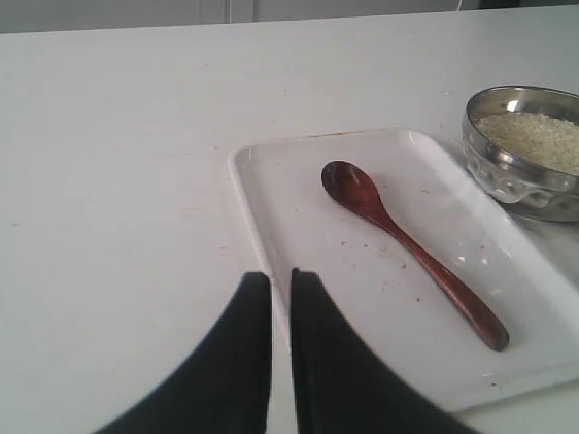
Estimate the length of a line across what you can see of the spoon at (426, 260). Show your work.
True size ≈ 19.6 cm
Endpoints: (327, 165), (508, 338)
Size in pixels = √((508 - 327)² + (338 - 165)²) = 250 px
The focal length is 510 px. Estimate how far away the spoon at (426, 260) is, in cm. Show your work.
Depth = focal length × true size / size in pixels = 510 × 19.6 / 250 = 40.0 cm
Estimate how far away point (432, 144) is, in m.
0.514
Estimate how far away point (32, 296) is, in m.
0.358
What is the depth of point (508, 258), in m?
0.410
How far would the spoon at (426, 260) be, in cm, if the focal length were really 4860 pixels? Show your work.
Depth = focal length × true size / size in pixels = 4860 × 19.6 / 250 = 381.0 cm
